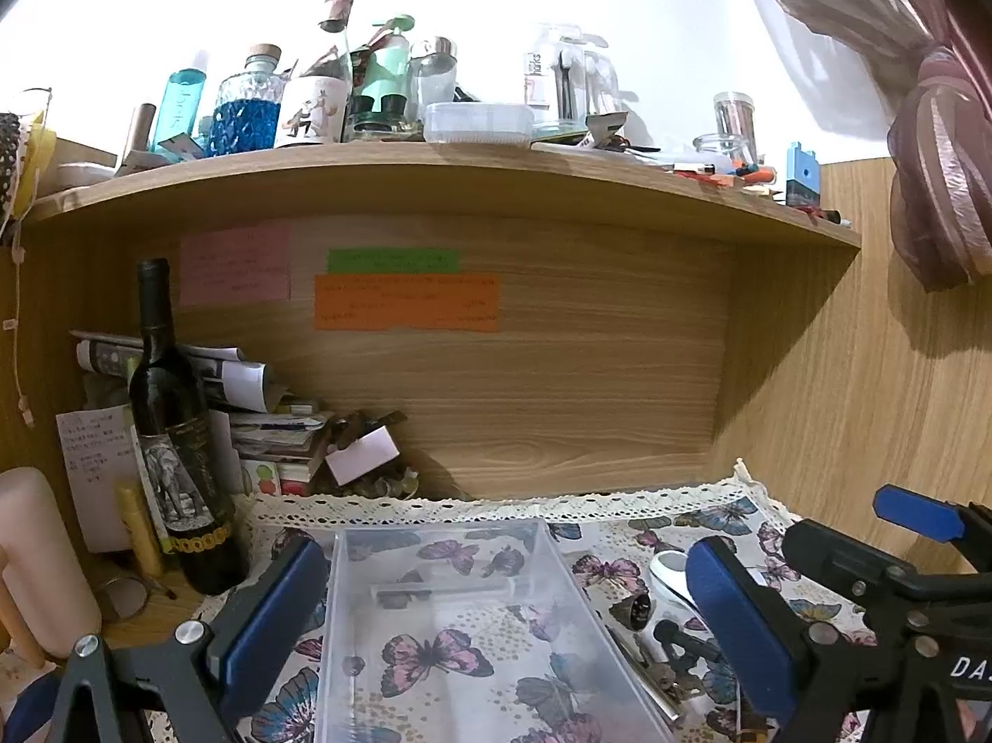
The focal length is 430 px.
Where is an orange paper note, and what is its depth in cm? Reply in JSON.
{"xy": [347, 300], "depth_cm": 43.9}
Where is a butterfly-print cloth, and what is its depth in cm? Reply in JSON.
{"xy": [605, 551], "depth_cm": 41.9}
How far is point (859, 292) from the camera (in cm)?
30.6
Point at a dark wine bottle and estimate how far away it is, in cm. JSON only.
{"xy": [167, 392], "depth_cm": 26.0}
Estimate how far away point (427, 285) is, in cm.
45.2
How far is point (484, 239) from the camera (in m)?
0.445
